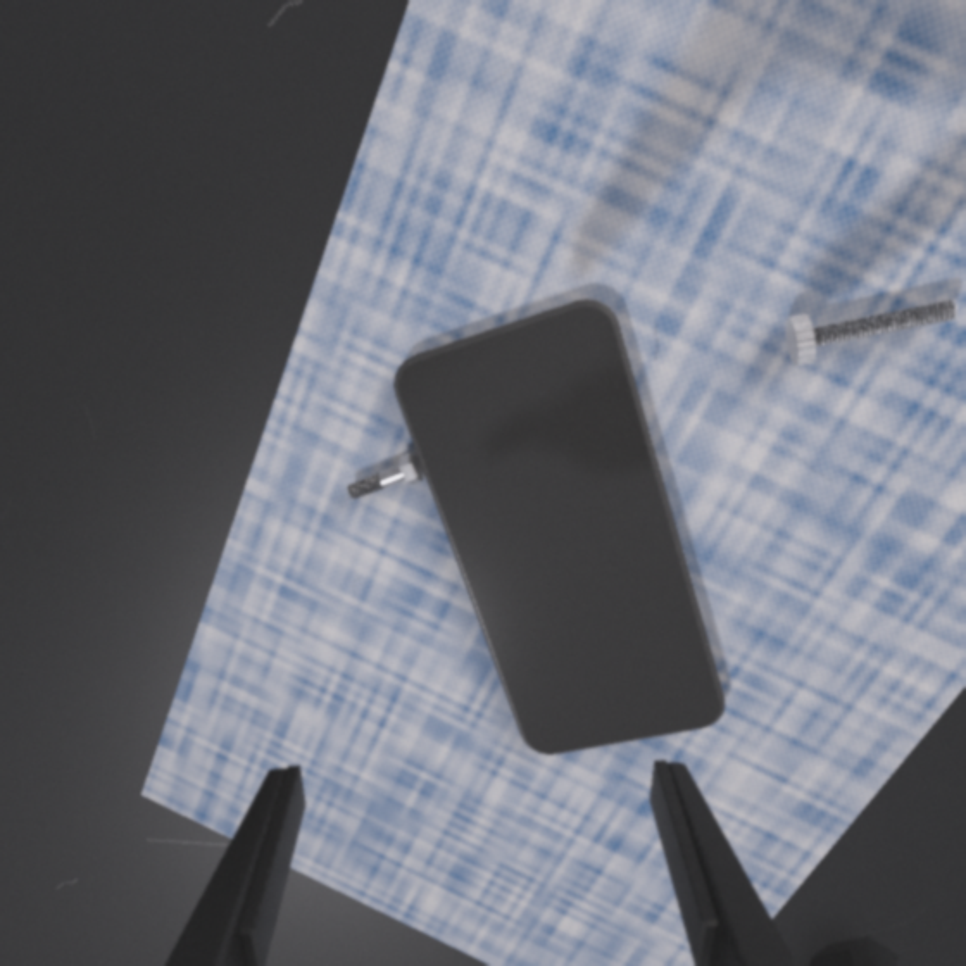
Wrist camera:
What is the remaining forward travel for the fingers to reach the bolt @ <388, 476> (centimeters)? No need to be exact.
Around 12 cm forward.

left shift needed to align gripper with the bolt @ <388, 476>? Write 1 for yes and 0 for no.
1

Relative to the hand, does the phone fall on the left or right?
It's right for the phone.

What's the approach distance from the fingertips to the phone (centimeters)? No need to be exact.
Estimated 11 cm.

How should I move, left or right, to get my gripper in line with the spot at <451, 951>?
Left, that's it.

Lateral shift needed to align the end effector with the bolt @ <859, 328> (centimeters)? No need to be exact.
Maybe 11 cm to the right.

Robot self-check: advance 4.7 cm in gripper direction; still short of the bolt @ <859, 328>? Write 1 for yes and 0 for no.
1

